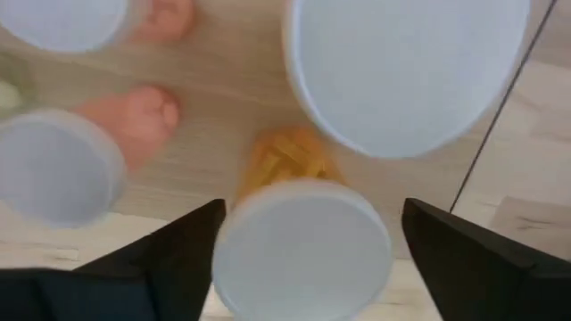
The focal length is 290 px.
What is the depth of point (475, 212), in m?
0.215
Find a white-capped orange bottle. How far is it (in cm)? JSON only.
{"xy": [302, 241], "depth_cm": 7.1}
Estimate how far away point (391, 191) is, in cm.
20.2
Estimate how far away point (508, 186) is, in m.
0.210
